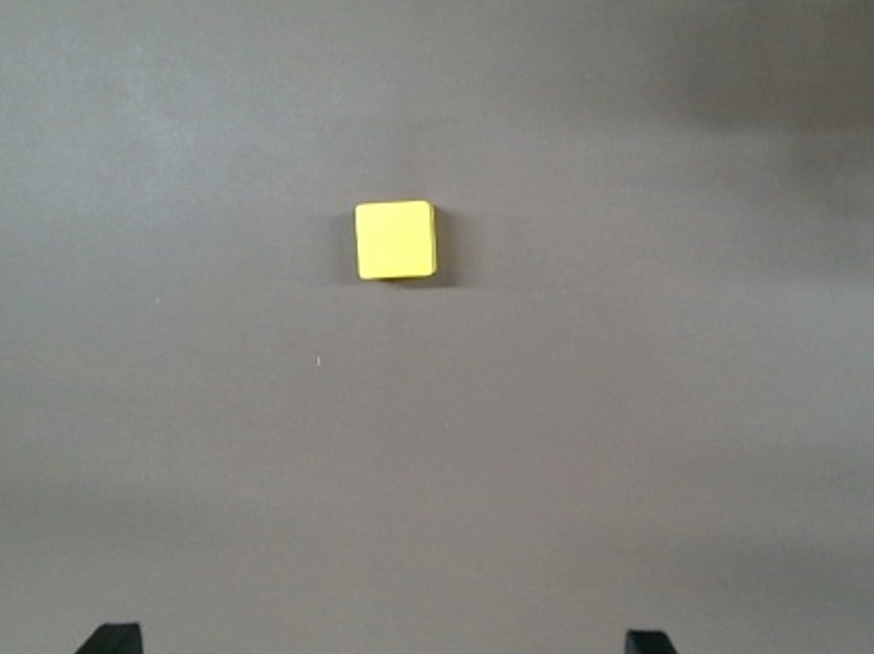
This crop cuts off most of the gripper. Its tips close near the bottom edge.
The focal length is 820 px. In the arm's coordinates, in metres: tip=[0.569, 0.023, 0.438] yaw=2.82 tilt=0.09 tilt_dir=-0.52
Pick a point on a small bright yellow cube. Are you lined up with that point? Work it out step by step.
Small bright yellow cube: pixel (394, 231)
Going straight down, the gripper lands at: (480, 374)
Error right in the picture: about -0.054 m
Error up in the picture: about 0.102 m
Picture right, in the arm's axes = (cos(yaw), sin(yaw)) = (cos(2.82), sin(2.82)) = (-0.949, 0.316)
Picture up, in the arm's axes = (-sin(yaw), cos(yaw)) = (-0.316, -0.949)
Move = error right * picture right + error up * picture up = -0.054 * (-0.949, 0.316) + 0.102 * (-0.316, -0.949) = (0.019, -0.114) m
New position = tip + move = (0.569, 0.023) + (0.019, -0.114) = (0.588, -0.091) m
Length of the move = sqrt(0.019^2 + (-0.114)^2) = 0.116 m
Lined up (within 0.02 m)? 0.116 >= 0.02, so no
